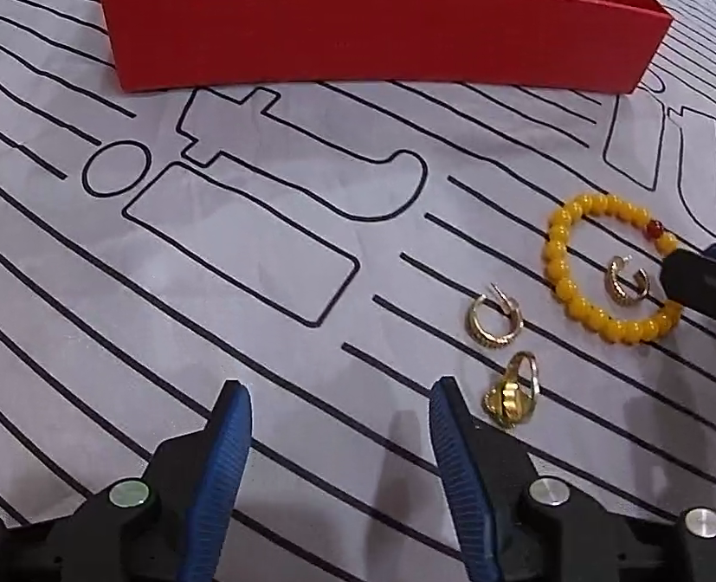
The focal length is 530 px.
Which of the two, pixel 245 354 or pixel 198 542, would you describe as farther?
pixel 245 354

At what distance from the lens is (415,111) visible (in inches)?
7.93

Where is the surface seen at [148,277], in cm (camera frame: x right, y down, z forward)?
(-6.3, -0.3, 15.2)

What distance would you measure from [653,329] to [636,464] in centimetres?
4.8

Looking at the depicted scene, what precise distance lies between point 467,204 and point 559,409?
0.250 ft

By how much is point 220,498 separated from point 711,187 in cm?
24.3

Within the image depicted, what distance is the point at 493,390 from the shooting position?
0.149 meters

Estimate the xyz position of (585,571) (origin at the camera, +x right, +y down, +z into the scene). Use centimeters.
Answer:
(3.1, 3.9, 6.1)

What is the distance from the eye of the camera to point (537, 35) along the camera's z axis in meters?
0.193

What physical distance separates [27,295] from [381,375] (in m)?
0.110

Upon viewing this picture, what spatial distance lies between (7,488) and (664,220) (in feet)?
0.819

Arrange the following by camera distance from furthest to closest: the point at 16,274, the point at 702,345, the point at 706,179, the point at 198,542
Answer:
the point at 706,179, the point at 702,345, the point at 16,274, the point at 198,542

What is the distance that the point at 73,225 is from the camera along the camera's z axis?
0.156 metres

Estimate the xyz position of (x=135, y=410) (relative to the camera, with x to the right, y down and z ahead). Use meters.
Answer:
(-0.060, 0.033, 0.133)

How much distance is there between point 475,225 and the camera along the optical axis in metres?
0.178

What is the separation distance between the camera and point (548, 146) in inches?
7.95

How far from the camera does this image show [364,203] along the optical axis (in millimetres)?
176

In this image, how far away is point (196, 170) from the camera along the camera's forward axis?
174 millimetres

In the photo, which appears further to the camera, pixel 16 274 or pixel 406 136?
pixel 406 136

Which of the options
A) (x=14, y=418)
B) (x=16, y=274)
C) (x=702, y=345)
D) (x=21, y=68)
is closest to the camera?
(x=14, y=418)

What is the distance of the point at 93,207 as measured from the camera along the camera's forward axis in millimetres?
161

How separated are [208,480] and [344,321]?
7.7 centimetres
